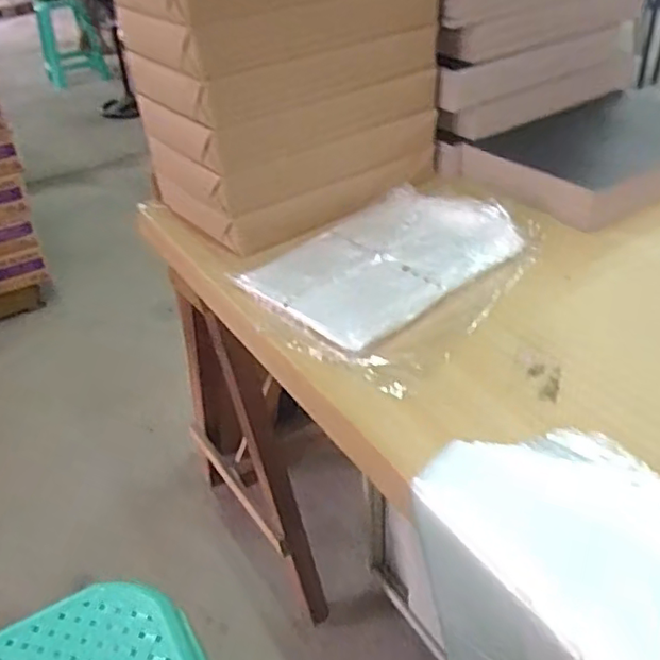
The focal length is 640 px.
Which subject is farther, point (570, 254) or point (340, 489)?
point (340, 489)

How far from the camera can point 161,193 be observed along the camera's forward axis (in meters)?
1.13

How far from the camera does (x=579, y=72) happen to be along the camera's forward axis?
4.099 ft

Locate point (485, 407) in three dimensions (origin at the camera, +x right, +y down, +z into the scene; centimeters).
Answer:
(16.0, 8.0, 67.1)

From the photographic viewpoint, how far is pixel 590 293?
0.81 meters

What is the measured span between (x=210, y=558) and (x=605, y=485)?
3.872ft

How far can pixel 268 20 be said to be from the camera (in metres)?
0.85

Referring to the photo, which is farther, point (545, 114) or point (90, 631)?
point (545, 114)

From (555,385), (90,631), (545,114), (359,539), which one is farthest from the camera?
(359,539)

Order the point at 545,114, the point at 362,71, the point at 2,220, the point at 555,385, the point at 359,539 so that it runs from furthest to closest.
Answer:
1. the point at 2,220
2. the point at 359,539
3. the point at 545,114
4. the point at 362,71
5. the point at 555,385

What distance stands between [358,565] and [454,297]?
0.91 metres

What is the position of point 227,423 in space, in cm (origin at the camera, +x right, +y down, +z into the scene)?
(-24.2, 22.2, 152.5)

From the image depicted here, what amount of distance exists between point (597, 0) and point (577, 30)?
6.1 cm

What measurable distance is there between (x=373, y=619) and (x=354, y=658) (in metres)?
0.09

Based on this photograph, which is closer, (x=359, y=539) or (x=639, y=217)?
(x=639, y=217)

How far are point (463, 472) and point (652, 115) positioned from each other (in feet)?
3.40

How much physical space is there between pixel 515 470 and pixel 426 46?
711mm

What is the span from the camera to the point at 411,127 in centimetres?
107.6

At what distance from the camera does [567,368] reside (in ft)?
2.33

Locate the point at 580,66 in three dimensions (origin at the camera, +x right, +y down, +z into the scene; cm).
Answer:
(48.1, -50.6, 124.1)

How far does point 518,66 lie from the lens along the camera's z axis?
1147 mm

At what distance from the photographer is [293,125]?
0.95 meters

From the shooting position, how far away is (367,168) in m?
1.08
